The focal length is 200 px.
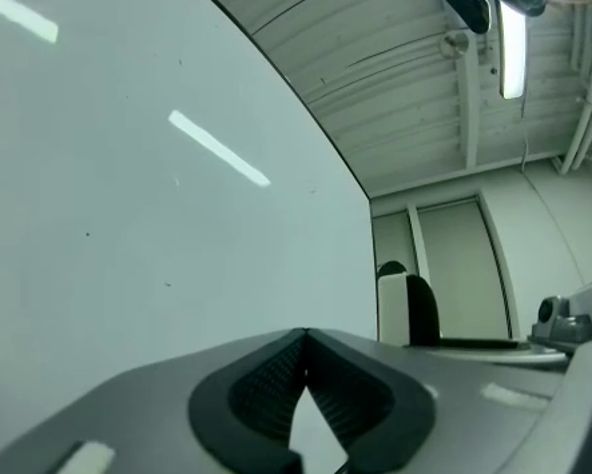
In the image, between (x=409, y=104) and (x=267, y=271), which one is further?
(x=409, y=104)

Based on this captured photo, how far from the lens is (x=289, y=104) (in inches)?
15.24

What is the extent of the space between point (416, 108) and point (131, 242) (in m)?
1.878

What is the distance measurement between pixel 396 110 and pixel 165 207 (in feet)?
5.838

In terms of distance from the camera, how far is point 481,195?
4.748 feet

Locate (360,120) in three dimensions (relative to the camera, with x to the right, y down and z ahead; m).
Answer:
(0.523, -0.969, 1.483)

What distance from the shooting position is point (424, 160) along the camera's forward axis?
168.1 cm

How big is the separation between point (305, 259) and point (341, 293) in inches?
5.57

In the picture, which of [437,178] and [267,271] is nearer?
[267,271]

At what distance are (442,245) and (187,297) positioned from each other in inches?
80.56

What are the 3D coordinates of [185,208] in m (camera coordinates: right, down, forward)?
(-0.108, -0.027, 0.183)

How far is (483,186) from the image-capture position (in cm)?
145.2

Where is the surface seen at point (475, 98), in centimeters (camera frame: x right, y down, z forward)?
(120.1, -95.1, 90.4)

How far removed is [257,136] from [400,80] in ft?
4.981

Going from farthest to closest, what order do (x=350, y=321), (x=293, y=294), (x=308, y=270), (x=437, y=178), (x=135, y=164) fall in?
(x=437, y=178) → (x=350, y=321) → (x=308, y=270) → (x=293, y=294) → (x=135, y=164)

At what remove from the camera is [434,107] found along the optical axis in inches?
48.35

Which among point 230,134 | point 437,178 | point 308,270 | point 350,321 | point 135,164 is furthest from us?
point 437,178

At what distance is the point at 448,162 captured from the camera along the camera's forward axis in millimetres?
1591

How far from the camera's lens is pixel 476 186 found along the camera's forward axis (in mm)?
1493

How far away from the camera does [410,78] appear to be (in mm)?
1087

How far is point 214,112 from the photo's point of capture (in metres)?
0.227

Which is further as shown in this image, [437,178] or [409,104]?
[437,178]

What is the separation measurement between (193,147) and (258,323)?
215 millimetres
